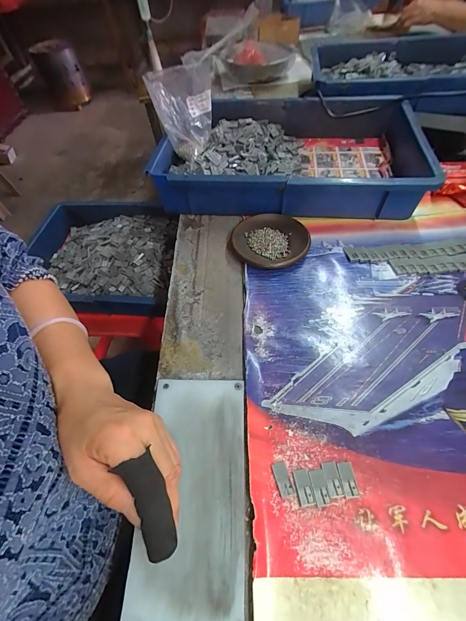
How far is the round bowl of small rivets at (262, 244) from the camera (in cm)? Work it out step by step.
Opposite edges: (230, 241), (311, 241)
Physical size ≈ 12.1 cm
Apparent size = 311 - 230 = 81 px
Focal length ≈ 300 px
Distance = focal length × physical size / apparent size = 300 × 12.1 / 81 = 44.8 cm
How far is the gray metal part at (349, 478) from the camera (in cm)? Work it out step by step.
Opposite edges: (343, 461), (352, 498)
Physical size ≈ 3.4 cm
Apparent size = √((352 - 343)² + (498 - 461)²) = 38 px
Distance = focal length × physical size / apparent size = 300 × 3.4 / 38 = 26.8 cm
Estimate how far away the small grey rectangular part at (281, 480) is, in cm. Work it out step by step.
Opposite edges: (276, 461), (288, 498)
Physical size ≈ 3.5 cm
Apparent size = √((288 - 276)² + (498 - 461)²) = 39 px
Distance = focal length × physical size / apparent size = 300 × 3.5 / 39 = 26.9 cm
